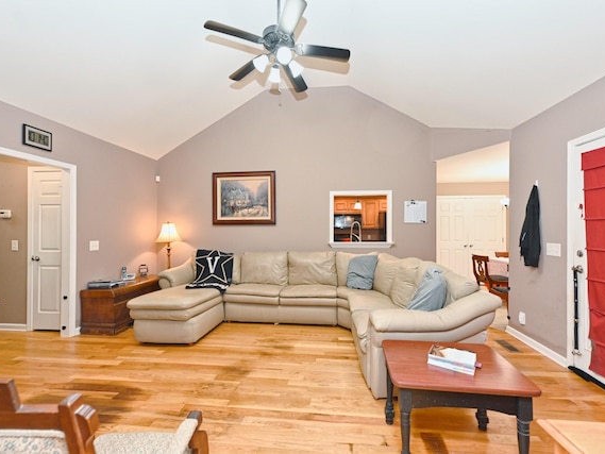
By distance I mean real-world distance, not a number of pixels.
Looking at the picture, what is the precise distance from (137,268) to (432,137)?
5.00 m

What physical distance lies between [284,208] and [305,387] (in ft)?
9.40

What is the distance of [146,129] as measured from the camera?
4.14m

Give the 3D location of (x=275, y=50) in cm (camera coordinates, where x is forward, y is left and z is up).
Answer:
(239, 22, 147)

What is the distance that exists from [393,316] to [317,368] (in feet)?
3.31

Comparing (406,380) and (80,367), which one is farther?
(80,367)

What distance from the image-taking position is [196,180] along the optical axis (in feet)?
16.0

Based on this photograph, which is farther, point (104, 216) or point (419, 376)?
point (104, 216)

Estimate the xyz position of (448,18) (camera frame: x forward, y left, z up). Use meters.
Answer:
(2.36, -1.23, 1.76)

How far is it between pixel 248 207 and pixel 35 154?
8.40 feet

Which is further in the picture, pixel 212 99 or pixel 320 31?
pixel 212 99

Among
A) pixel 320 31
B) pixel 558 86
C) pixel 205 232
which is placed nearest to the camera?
pixel 558 86

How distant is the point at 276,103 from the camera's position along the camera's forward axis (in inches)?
185

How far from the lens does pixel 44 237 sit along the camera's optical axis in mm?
3739

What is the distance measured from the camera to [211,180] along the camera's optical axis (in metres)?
4.85

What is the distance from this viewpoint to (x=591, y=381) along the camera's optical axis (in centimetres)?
232

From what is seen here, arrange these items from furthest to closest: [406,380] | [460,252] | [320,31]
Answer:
[460,252] → [320,31] → [406,380]

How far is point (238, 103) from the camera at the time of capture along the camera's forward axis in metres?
4.71

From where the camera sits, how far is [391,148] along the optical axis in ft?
14.5

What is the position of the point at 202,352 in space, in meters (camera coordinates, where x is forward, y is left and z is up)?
(3.03, 1.04, -1.31)

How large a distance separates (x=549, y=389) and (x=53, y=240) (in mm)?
5460

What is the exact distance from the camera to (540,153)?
2967mm

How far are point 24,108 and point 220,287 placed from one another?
2.79 meters
